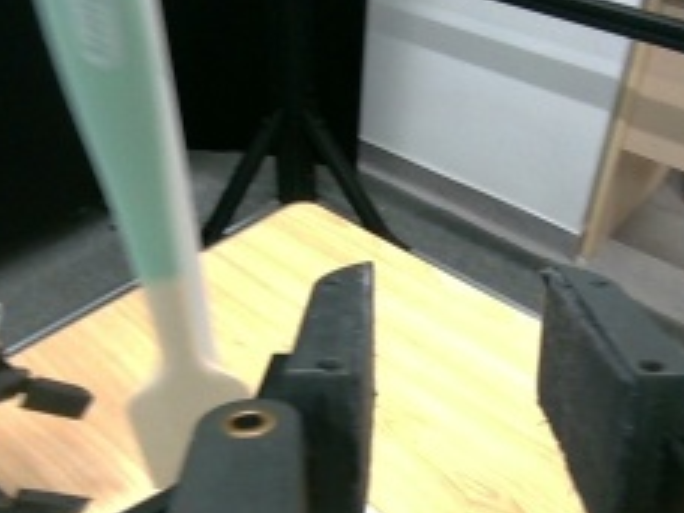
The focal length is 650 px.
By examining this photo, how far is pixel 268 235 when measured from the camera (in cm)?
71.7

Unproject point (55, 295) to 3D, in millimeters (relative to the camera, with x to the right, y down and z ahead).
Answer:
(-691, 96, 1646)

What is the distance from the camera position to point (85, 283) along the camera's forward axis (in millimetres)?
1681

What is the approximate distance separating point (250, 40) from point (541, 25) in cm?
84.5

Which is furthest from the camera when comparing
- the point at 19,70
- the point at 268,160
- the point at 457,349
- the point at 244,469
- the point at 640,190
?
the point at 268,160

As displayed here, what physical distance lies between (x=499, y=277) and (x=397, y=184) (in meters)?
0.495

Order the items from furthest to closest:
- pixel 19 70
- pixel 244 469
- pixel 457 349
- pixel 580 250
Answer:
pixel 580 250 > pixel 19 70 > pixel 457 349 > pixel 244 469

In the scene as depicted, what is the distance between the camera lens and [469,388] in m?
0.538

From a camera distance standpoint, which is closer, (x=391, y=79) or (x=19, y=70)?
(x=19, y=70)

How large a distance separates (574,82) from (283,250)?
40.89 inches

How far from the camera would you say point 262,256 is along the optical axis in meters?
0.687

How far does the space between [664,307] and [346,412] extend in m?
1.629

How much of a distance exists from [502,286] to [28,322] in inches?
44.82

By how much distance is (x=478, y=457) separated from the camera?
48.3 cm

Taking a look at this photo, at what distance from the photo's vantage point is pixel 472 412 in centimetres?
51.8

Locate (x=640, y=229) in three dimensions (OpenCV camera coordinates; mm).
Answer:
(844, -77, 1770)

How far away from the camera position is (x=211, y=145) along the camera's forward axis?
1970mm

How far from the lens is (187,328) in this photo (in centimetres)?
22.4

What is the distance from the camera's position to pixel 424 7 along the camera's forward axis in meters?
1.639

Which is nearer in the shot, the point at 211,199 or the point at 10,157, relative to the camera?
the point at 10,157

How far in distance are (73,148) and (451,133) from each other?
958mm

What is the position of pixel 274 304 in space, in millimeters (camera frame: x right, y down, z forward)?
(-62, 46, 626)

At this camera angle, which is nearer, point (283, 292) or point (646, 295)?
point (283, 292)
